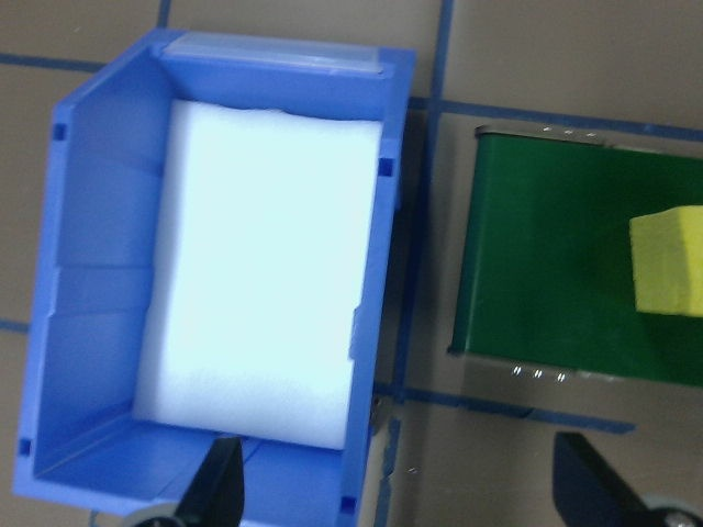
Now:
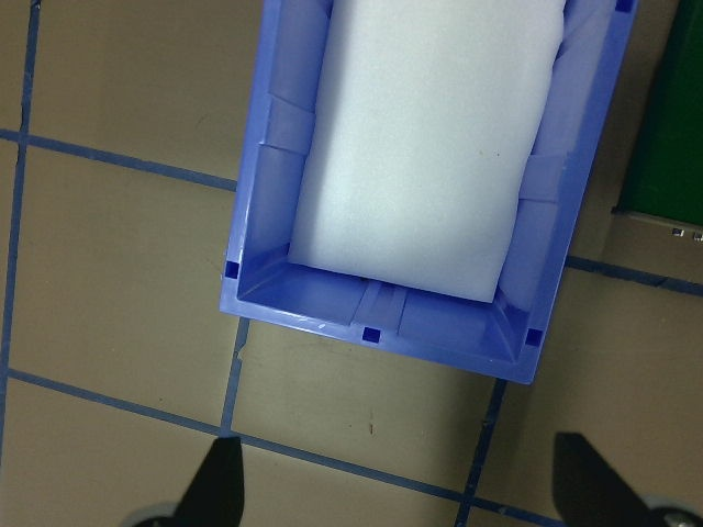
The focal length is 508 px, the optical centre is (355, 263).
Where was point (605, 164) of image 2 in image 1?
[451, 296]
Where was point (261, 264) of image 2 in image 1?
[78, 431]
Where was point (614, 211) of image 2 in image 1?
[450, 351]
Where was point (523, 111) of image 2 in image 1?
[356, 252]
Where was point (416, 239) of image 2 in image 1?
[264, 388]
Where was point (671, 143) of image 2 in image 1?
[488, 279]
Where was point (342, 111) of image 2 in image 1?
[181, 262]
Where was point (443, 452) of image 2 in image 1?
out of view
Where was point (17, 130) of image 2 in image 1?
out of view
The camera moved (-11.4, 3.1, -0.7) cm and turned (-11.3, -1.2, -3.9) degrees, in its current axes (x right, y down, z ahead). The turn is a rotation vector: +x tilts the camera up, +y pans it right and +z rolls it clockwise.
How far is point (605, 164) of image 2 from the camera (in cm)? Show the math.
Match in image 1: (451, 296)
Lens distortion: small
Without the rotation = (451, 296) rotated by (11.3, 1.2, 3.9) degrees = (464, 202)
Shift in x = 464 - 605 = -141 px
Pixels from centre = 464 - 355 = 109 px
Depth = (focal length · move right - pixels from centre · move ahead) / shift = (508 · (-11.4) - 109 · (-0.7)) / (-141) = (-5791.2 - (-76.3)) / (-141) = -5714.9 / (-141) = 40.5 cm
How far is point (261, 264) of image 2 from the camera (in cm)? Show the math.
Match in image 1: (78, 431)
Lens distortion: small
Without the rotation = (78, 431) rotated by (11.3, 1.2, 3.9) degrees = (95, 307)
Shift in x = 95 - 261 = -166 px
Pixels from centre = 95 - 355 = -260 px
Depth = (focal length · move right - pixels from centre · move ahead) / shift = (508 · (-11.4) - (-260) · (-0.7)) / (-166) = (-5791.2 - 182) / (-166) = -5973.2 / (-166) = 36.0 cm
